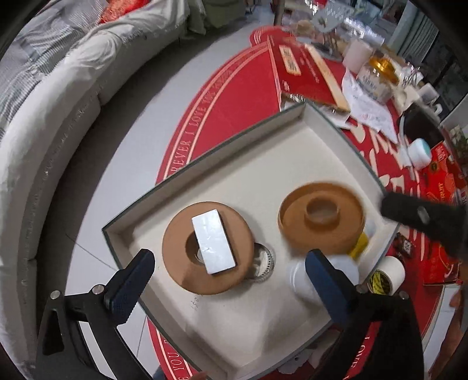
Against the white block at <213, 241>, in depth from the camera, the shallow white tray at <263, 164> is farther.
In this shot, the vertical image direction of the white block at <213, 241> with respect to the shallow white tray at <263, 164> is down.
